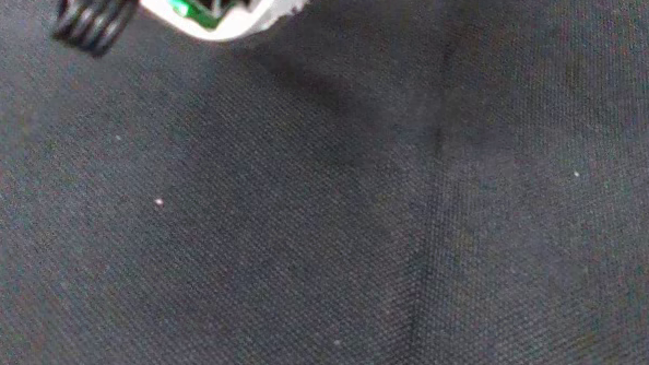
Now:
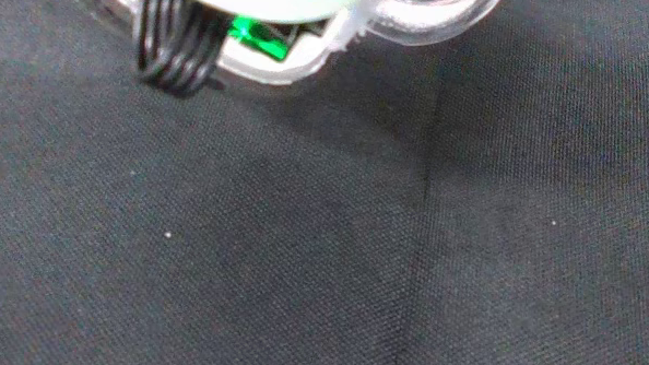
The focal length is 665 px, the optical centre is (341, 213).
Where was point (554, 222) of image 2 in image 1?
[577, 173]
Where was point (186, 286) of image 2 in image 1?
[180, 255]
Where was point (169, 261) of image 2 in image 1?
[161, 229]
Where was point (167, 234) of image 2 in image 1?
[158, 201]
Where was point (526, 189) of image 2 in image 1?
[544, 140]
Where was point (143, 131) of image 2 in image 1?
[128, 94]
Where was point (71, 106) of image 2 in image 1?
[49, 71]
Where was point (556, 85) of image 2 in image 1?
[570, 33]
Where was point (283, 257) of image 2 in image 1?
[285, 220]
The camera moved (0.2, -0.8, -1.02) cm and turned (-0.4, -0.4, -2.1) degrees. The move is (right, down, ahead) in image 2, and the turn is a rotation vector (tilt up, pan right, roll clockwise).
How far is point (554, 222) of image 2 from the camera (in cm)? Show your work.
Match in image 1: (577, 173)
Lens distortion: small
Corrected for the turn = (577, 173) rotated by (0.4, 0.4, 2.1) degrees = (584, 177)
Parallax in y = 177 - 222 = -45 px
Pixels from centre = 177 - 213 = -36 px
Depth = (focal length * move down - pixels from centre * move ahead) / parallax = (665 * (-0.8) - (-36) * (-1.02)) / (-45) = (-532 - 36.72) / (-45) = -568.72 / (-45) = 12.6 cm
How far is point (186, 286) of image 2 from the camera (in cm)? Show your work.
Match in image 1: (180, 255)
Lens distortion: small
Corrected for the turn = (180, 255) rotated by (0.4, 0.4, 2.1) degrees = (184, 244)
Parallax in y = 244 - 286 = -42 px
Pixels from centre = 244 - 213 = 31 px
Depth = (focal length * move down - pixels from centre * move ahead) / parallax = (665 * (-0.8) - 31 * (-1.02)) / (-42) = (-532 - (-31.62)) / (-42) = -500.38 / (-42) = 11.9 cm
